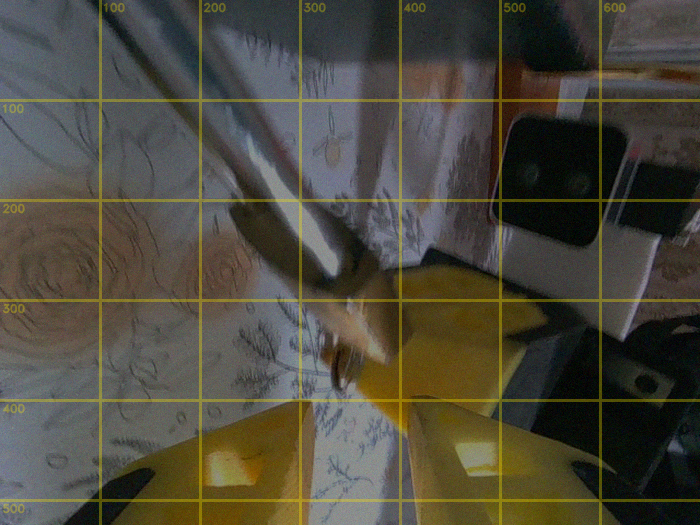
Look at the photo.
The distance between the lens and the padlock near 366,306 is 6.7 cm.
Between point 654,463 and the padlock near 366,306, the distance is 11.4 cm.
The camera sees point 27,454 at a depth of 9.8 cm.
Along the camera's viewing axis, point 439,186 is 25.3 cm out.
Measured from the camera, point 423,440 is 7.3 cm away.
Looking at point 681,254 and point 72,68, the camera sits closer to point 72,68.
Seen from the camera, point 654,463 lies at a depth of 12.3 cm.
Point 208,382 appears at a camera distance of 13.9 cm.
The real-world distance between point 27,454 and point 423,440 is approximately 9.2 cm.
